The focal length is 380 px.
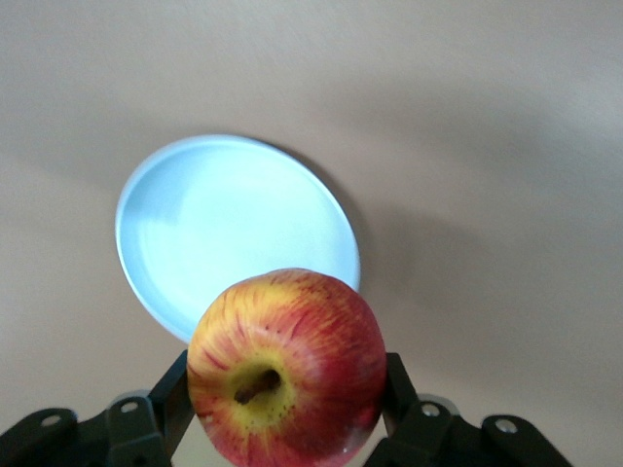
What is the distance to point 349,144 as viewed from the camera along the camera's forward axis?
0.28 metres

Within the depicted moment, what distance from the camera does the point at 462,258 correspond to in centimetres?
29.9

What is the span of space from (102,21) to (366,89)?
192 mm

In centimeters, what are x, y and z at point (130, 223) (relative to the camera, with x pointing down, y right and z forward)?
(-1.2, -15.0, 30.7)

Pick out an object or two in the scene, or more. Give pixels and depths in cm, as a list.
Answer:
- apple (286, 368): 11.4 cm

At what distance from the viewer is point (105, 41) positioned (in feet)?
0.88

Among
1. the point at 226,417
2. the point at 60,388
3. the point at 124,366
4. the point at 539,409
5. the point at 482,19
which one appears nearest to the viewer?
the point at 226,417

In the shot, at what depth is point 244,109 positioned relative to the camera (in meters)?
0.28

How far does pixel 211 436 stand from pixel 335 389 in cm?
4.6

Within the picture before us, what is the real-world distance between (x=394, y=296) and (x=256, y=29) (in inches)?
9.02

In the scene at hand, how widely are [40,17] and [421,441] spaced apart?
1.154 feet

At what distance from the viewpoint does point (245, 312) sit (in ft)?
0.39

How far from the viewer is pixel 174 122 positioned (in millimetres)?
286

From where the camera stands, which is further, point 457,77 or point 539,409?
point 539,409

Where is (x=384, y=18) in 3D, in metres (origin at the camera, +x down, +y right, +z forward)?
(-0.140, 0.044, 0.240)

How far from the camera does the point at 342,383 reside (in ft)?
0.37

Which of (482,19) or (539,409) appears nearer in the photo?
(482,19)

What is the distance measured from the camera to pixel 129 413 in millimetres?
107
